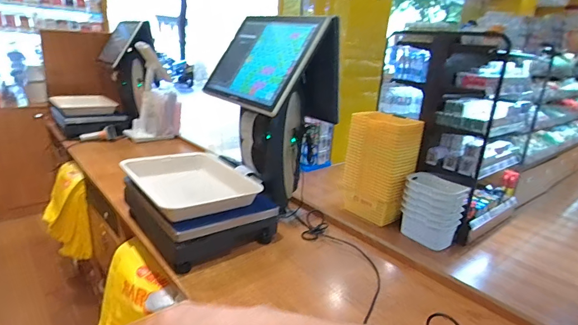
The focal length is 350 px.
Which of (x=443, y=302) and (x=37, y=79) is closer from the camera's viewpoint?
(x=443, y=302)

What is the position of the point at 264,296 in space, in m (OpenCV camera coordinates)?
(-0.050, 0.275, 0.727)

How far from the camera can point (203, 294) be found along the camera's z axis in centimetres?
70.3

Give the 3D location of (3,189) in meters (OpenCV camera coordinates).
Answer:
(-1.773, 0.164, 2.171)

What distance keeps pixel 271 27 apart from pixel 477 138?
2103 millimetres

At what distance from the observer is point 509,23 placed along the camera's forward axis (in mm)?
2372

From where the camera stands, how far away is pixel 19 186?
221.6 centimetres

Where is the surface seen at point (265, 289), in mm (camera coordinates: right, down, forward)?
(-50, 269, 749)

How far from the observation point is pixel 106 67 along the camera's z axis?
1.791m

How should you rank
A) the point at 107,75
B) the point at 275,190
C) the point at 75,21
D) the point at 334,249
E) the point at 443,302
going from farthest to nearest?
the point at 75,21 > the point at 107,75 > the point at 275,190 > the point at 334,249 > the point at 443,302

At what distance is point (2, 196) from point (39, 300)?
0.942m

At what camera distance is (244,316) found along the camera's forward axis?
0.303m

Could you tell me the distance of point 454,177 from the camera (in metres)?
2.442

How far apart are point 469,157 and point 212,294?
2.413m

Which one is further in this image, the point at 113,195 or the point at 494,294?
the point at 494,294

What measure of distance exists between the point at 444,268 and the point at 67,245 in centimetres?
233.8

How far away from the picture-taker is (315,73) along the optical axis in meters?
0.896

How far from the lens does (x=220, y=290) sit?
0.726 metres

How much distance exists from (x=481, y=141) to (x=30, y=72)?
304.1cm

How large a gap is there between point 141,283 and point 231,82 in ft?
1.858

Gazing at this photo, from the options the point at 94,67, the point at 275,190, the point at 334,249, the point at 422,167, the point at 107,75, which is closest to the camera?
the point at 334,249

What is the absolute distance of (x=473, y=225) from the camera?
2.556m

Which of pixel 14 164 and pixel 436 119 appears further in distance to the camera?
pixel 436 119
